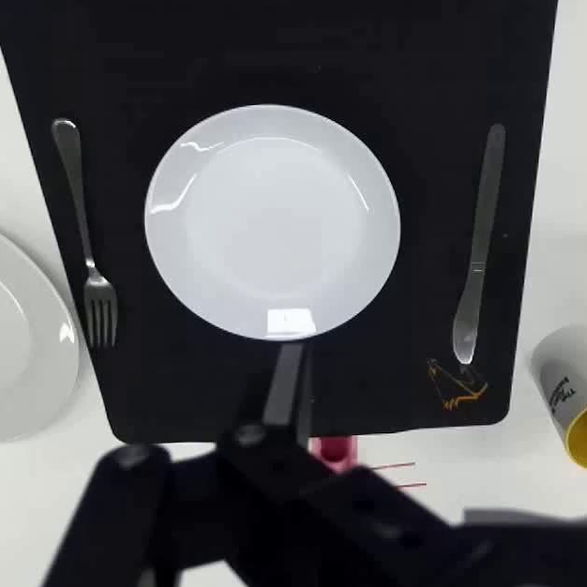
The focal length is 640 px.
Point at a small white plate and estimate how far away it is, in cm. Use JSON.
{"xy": [273, 225], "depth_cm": 49.1}
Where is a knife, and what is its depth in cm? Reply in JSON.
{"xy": [482, 244], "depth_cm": 51.3}
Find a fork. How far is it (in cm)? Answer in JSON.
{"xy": [82, 225], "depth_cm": 48.2}
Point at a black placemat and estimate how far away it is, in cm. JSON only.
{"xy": [347, 38], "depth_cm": 43.1}
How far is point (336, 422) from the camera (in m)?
0.60
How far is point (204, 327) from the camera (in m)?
0.54
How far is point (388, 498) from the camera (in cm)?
9.3
